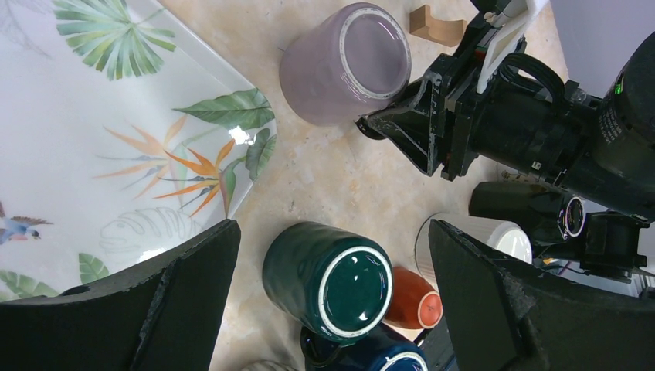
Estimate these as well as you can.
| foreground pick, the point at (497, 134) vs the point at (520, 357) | the point at (520, 357) |
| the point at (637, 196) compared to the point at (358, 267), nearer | the point at (637, 196) |
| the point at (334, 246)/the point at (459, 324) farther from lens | the point at (334, 246) |
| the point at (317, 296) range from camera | 0.24 metres |
